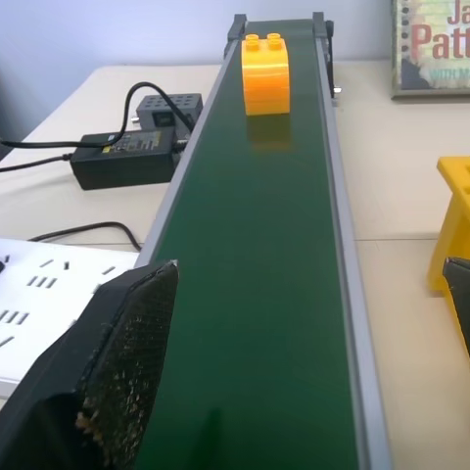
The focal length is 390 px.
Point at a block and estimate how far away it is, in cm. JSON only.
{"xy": [266, 74], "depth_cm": 26.3}
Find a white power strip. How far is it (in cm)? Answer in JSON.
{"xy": [27, 313], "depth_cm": 20.7}
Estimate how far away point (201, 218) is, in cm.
19.1
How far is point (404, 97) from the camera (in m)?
0.470
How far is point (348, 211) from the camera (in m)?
0.191
